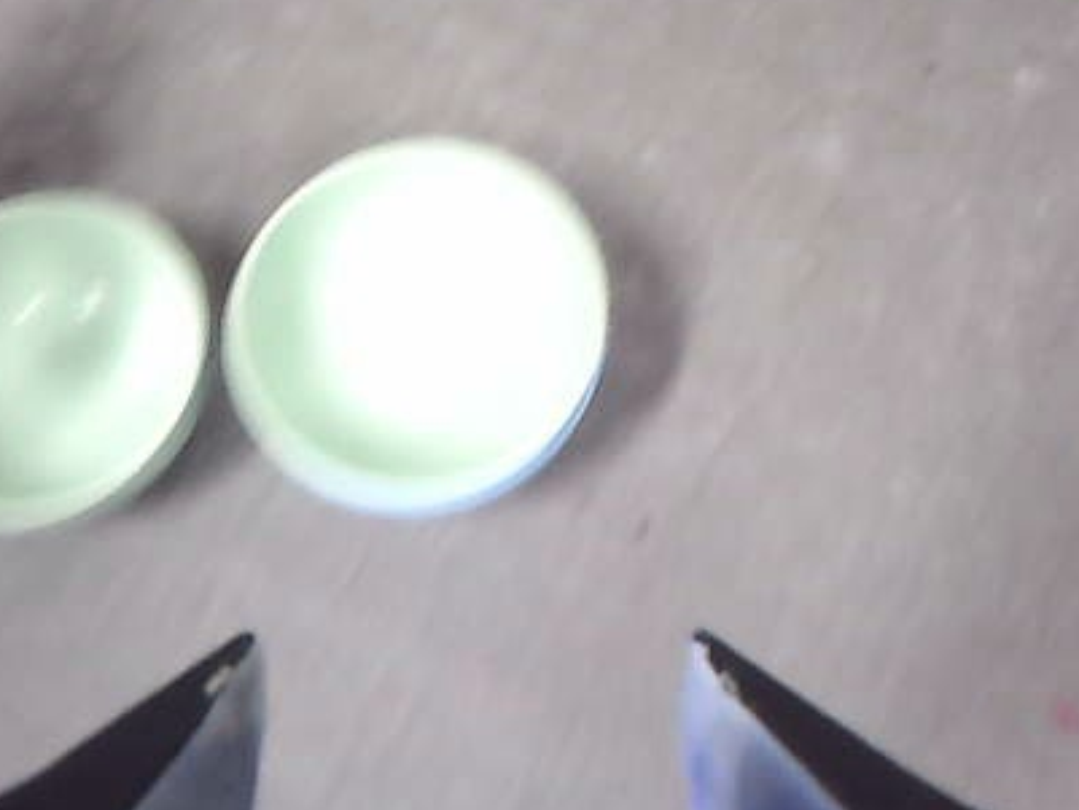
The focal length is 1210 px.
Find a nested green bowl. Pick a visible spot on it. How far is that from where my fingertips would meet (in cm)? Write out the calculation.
Where the fingertips would meet: pixel (475, 663), depth ≈ 13.4 cm
Nested green bowl: pixel (415, 321), depth ≈ 50.1 cm
Ahead = object depth − fingertip depth = 50.1 − 13.4 = 36.7 cm
Right of the fingertips ≈ -2.5 cm
Down from the fingertips ≈ -7.0 cm
Straight-line distance = √(ahead² + right² + down²) = √(36.7² + (-2.5)² + (-7.0)²) = 37.4 cm
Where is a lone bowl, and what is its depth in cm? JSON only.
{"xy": [28, 359], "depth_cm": 51.8}
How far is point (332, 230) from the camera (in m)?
0.478
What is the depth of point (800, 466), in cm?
46.1
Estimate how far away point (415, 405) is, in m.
0.494
